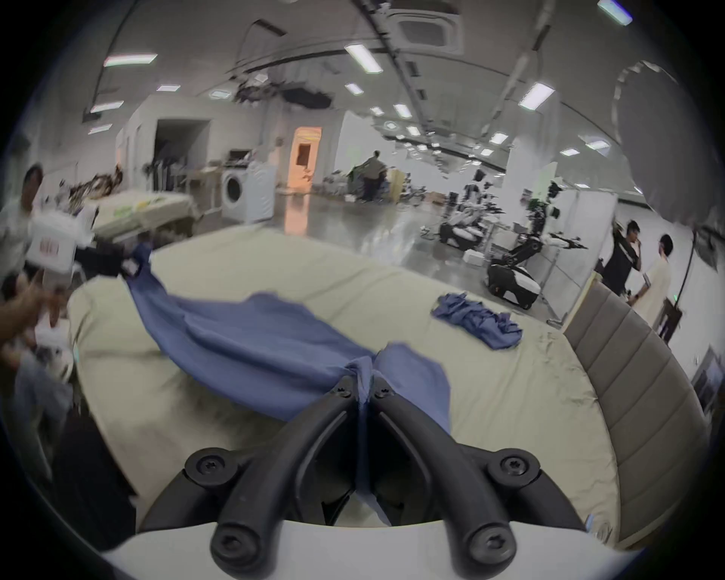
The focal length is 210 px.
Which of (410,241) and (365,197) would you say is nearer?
(410,241)

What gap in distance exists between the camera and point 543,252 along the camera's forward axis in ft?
9.212

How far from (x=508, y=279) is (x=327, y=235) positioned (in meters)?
2.301

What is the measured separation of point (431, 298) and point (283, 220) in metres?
2.906

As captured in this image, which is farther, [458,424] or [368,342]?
[368,342]

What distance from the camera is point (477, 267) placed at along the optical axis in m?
2.992

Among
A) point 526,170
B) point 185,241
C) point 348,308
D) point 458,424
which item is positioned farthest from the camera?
point 526,170

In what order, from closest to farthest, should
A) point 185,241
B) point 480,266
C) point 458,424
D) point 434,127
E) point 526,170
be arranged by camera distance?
1. point 458,424
2. point 185,241
3. point 480,266
4. point 526,170
5. point 434,127

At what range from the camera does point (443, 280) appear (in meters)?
2.250

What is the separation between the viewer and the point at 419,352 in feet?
1.775

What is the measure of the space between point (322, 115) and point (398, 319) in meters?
8.035

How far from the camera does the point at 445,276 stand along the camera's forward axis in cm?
235.7

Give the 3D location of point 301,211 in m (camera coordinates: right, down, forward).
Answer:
(-1.136, -1.480, 3.753)

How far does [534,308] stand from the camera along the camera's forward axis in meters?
2.219

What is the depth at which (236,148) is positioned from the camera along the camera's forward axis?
5348mm

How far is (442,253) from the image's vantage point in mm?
3188

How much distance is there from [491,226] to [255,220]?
13.063 ft

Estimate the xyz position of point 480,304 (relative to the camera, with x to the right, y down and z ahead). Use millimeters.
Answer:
(466, 56, 771)

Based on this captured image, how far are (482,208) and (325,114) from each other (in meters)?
6.156

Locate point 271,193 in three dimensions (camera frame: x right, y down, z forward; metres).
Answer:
(-1.317, -1.408, 2.724)

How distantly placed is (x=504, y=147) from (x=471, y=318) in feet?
25.475

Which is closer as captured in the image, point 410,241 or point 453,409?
point 453,409

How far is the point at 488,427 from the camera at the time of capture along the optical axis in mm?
356
